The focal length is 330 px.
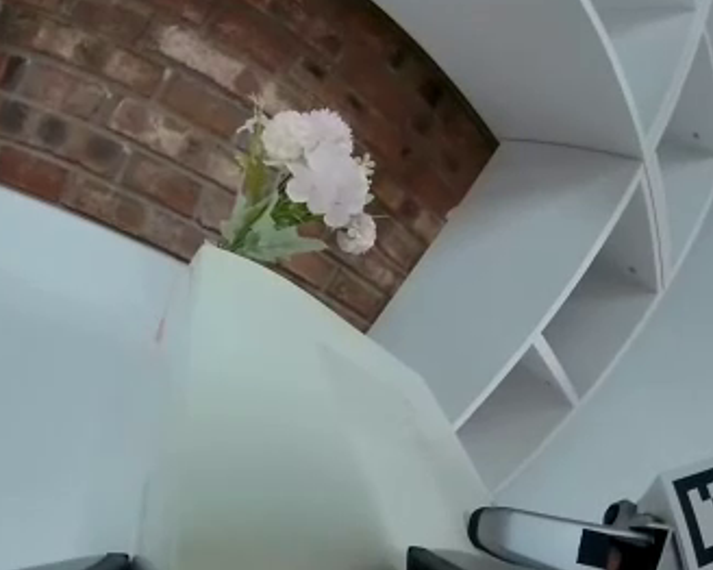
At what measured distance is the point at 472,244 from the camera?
0.49 meters

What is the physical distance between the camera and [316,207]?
0.940 ft

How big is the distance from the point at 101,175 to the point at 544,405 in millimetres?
777

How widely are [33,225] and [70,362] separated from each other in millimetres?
206

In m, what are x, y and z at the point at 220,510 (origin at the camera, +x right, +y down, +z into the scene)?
(-0.039, 0.068, 0.078)

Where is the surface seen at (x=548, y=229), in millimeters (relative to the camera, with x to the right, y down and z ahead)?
(235, -76, 411)

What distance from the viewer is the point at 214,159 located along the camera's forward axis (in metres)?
0.44

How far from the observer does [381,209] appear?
58.7 centimetres

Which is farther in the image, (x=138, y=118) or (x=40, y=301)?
(x=138, y=118)

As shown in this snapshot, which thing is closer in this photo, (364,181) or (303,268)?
(364,181)

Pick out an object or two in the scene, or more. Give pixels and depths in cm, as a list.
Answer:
- panel (283,529): 8.6 cm

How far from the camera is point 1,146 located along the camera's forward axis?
28.8 centimetres

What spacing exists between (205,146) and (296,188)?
0.802ft

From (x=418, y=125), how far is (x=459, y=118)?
0.292 feet

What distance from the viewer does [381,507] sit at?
0.387 feet

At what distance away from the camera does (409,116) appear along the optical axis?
0.55 meters

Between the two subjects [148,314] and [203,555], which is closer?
[203,555]

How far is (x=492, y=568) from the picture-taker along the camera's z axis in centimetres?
8.6
